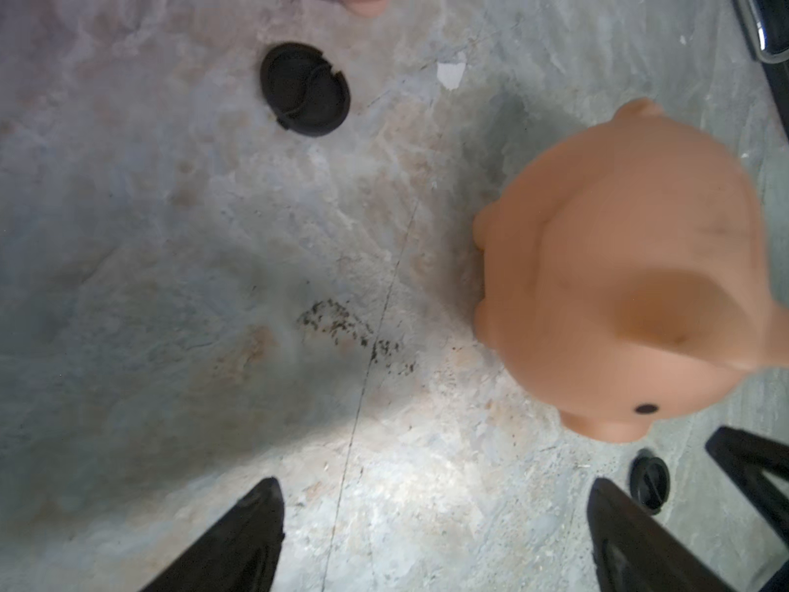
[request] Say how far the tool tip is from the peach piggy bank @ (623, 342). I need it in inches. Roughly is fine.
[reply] 3
